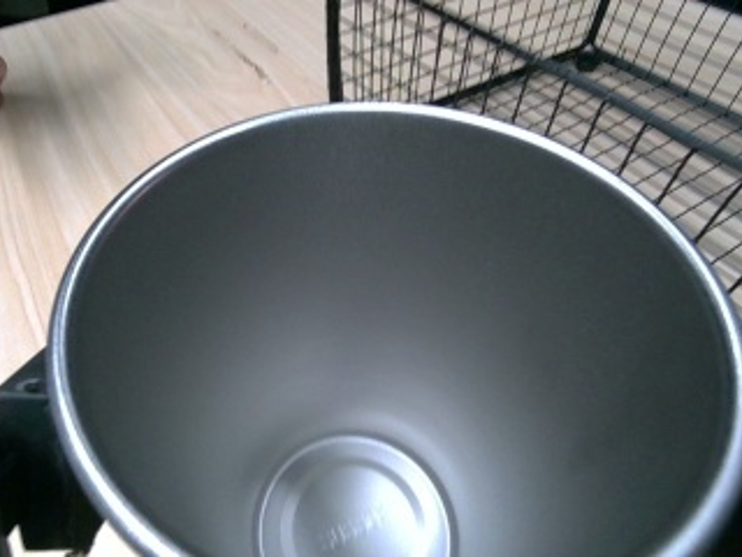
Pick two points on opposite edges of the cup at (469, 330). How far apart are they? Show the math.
True size ≈ 8.2 cm
Endpoints: (52, 330), (740, 330)
Apparent size = 740 − 52 = 688 px
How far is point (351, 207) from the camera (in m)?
0.093
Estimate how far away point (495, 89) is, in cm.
31.6
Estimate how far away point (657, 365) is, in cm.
6.7
